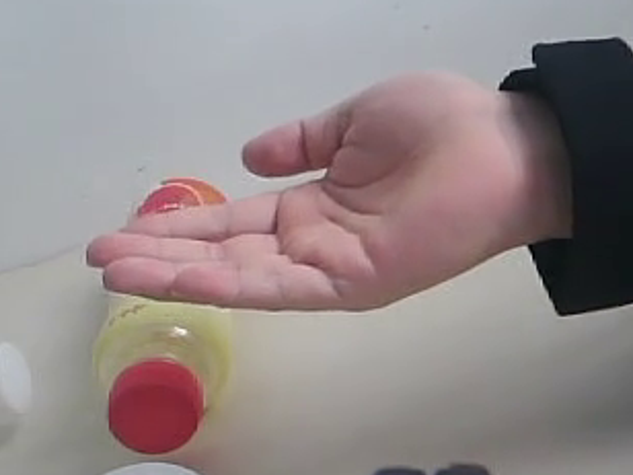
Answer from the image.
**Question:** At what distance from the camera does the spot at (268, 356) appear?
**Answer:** 52.7 cm.

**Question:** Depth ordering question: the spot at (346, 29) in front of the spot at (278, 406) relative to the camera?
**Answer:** No.

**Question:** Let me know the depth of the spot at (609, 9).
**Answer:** 66.6 cm.

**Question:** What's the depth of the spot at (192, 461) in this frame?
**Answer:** 46.9 cm.

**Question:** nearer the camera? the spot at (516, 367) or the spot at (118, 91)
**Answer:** The spot at (516, 367).

